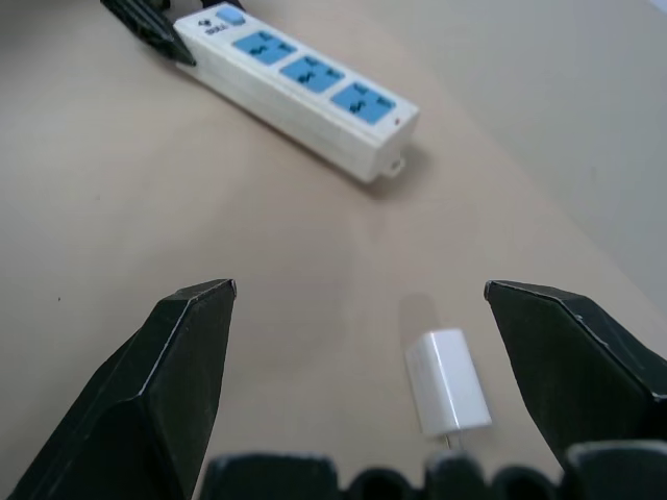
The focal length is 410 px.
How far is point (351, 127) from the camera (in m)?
0.260
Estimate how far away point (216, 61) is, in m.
0.285
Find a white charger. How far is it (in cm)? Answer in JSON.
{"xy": [448, 393], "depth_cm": 19.4}
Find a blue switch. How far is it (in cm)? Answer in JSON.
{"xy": [235, 18], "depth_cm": 30.0}
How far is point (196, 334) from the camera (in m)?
0.075
